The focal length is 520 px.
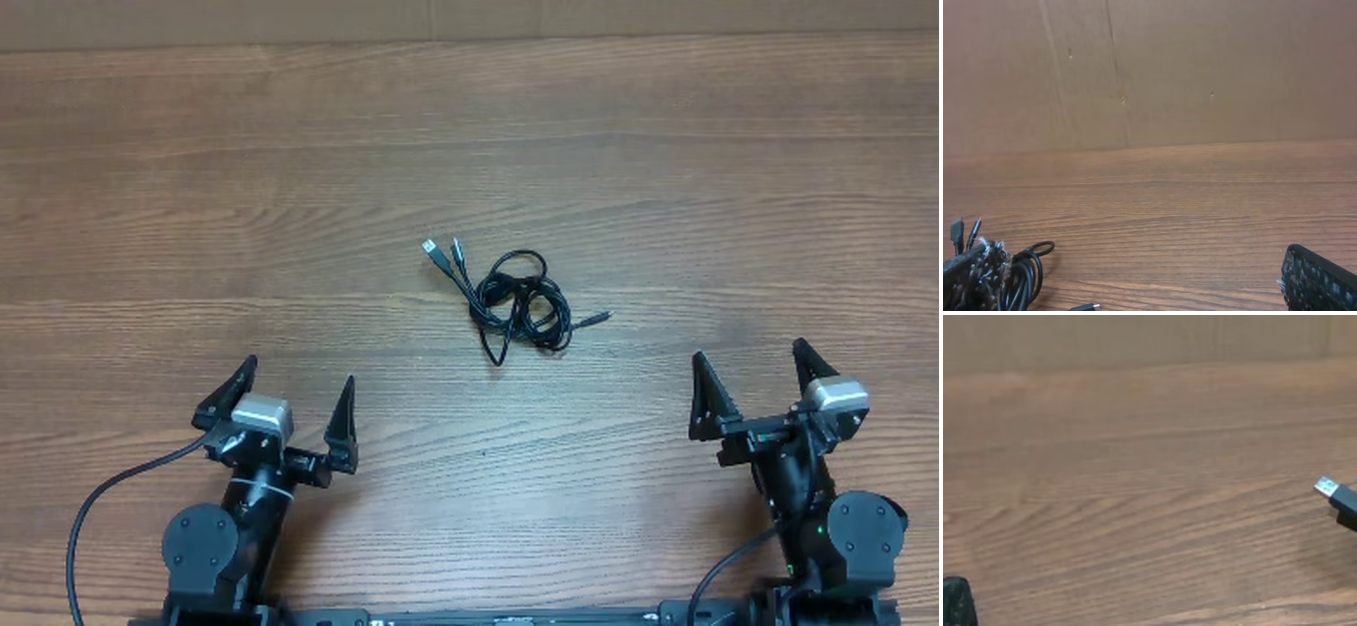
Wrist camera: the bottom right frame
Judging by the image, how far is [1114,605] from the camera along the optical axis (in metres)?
0.321

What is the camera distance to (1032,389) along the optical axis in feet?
1.861

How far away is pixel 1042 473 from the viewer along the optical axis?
439 mm

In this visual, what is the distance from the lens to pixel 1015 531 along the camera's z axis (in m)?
0.381

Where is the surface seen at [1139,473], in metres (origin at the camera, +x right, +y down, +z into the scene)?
(-0.007, 0.002, 0.433)

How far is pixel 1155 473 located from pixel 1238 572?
0.126 metres

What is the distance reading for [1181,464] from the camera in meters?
0.441

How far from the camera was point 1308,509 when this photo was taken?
384 millimetres

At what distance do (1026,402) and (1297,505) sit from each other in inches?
11.68

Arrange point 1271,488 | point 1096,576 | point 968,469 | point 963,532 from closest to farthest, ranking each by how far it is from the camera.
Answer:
point 1096,576, point 963,532, point 1271,488, point 968,469

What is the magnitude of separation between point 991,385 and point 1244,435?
0.280 m

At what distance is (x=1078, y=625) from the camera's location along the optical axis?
0.311 m

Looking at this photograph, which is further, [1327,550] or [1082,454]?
[1082,454]

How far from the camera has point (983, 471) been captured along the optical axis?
0.443 metres

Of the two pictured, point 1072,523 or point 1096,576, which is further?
point 1072,523

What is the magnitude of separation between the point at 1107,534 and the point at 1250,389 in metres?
0.264

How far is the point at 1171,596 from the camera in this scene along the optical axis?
12.74 inches

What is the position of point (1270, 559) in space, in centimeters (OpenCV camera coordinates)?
(8.0, 5.9, 34.3)

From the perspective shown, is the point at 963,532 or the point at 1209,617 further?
the point at 963,532

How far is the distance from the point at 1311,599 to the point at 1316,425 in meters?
0.222

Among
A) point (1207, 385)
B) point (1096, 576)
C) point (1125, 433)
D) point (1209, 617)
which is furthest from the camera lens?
point (1207, 385)

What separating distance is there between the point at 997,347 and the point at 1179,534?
341 mm

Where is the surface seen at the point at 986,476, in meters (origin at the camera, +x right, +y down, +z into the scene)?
(-0.127, 0.004, 0.438)
